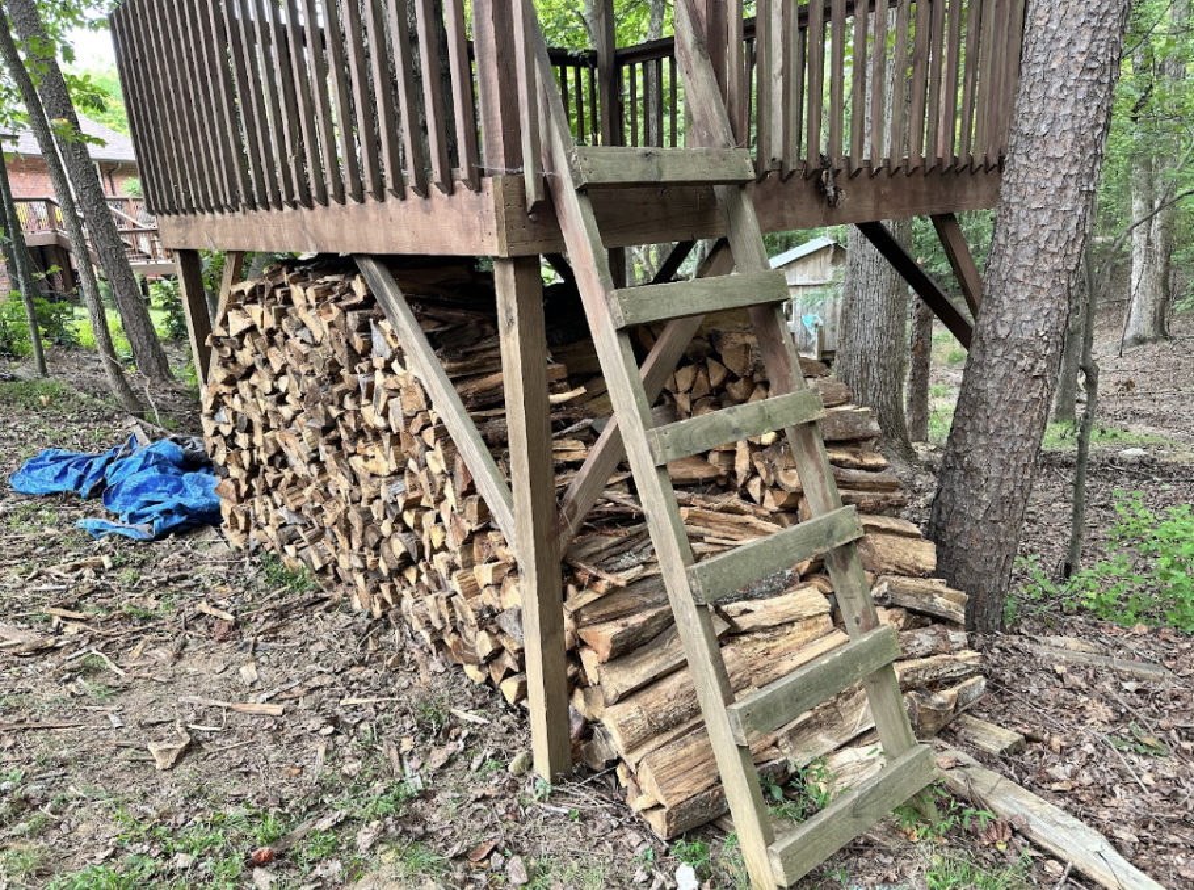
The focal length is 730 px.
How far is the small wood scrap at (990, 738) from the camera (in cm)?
294.7
